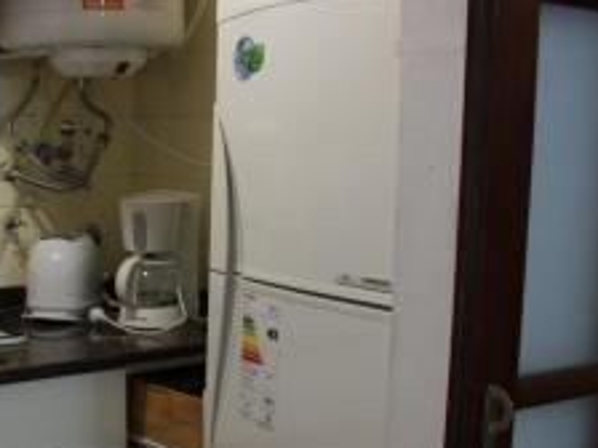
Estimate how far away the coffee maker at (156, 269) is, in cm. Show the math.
Edges: (158, 191), (156, 331)
True size ≈ 33.7 cm
Size in pixels = √((158 - 156)² + (331 - 191)²) = 140 px
Focal length ≈ 1090 px
Depth = focal length × true size / size in pixels = 1090 × 33.7 / 140 = 262.4 cm
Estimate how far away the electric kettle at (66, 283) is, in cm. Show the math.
Edges: (61, 234), (61, 321)
True size ≈ 21.4 cm
Size in pixels = 321 - 234 = 87 px
Depth = focal length × true size / size in pixels = 1090 × 21.4 / 87 = 268.1 cm
